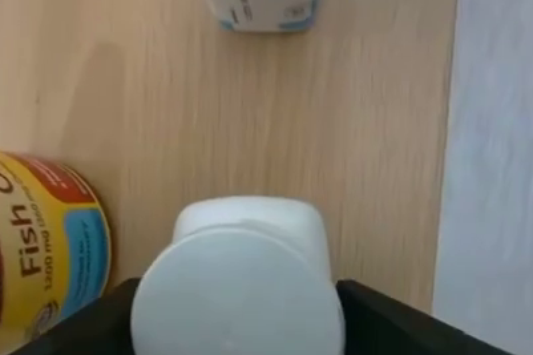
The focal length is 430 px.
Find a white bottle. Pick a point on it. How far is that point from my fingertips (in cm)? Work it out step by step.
Where the fingertips would meet: pixel (243, 297), depth ~ 11.0 cm
White bottle: pixel (257, 4), depth ~ 14.8 cm
Ahead = object depth - fingertip depth = 14.8 - 11.0 = 3.8 cm
Right of the fingertips ~ 0.9 cm
Down from the fingertips ~ -9.4 cm
Straight-line distance = sqrt(ahead**2 + right**2 + down**2) = sqrt(3.8**2 + 0.9**2 + (-9.4)**2) = 10.2 cm
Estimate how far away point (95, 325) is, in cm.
7.8
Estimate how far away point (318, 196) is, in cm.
16.9
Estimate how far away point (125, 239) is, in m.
0.19
